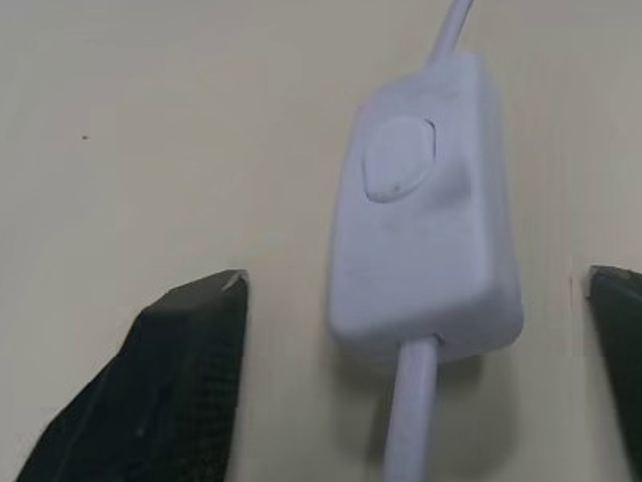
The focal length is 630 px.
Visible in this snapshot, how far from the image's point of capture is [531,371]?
0.306 feet

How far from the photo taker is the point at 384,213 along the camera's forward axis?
0.088 metres

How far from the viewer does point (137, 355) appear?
7.7cm

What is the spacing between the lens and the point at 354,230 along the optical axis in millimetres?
89

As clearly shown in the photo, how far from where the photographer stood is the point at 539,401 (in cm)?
9.1

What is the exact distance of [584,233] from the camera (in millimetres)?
104

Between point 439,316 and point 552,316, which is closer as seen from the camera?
point 439,316

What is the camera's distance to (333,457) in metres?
0.092

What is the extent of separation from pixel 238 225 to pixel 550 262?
2.22 inches

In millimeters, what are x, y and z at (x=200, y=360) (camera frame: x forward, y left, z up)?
(82, 15, -15)

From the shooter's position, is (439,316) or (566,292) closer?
(439,316)

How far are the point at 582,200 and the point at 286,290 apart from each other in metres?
0.054

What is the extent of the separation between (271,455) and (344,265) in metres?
0.031

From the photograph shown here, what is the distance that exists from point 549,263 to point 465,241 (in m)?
0.031

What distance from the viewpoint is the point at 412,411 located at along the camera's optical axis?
76 millimetres

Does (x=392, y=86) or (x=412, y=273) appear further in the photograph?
(x=392, y=86)

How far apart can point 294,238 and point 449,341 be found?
4.3cm

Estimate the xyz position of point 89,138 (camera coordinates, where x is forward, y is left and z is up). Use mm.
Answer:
(144, 52, 23)

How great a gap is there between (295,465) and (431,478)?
0.065 ft

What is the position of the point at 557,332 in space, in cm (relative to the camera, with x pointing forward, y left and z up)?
(9.6, -3.7, -1.4)

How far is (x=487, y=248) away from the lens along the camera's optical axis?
77 millimetres
